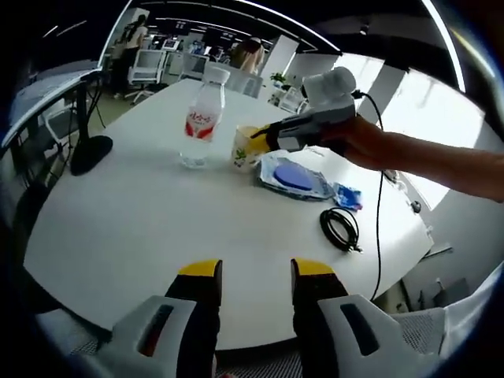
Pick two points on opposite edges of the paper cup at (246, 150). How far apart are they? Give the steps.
Real span: about 8.9 cm
Edge pixels: (243, 171), (251, 126)
Span in pixels = sqrt((251 - 243)^2 + (171 - 126)^2) = 46 px
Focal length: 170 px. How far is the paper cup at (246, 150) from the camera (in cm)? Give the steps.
Distance = focal length * real span / span in pixels = 170 * 8.9 / 46 = 32.9 cm
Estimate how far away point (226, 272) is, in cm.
17.6
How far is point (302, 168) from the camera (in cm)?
43.0
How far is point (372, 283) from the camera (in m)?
0.243
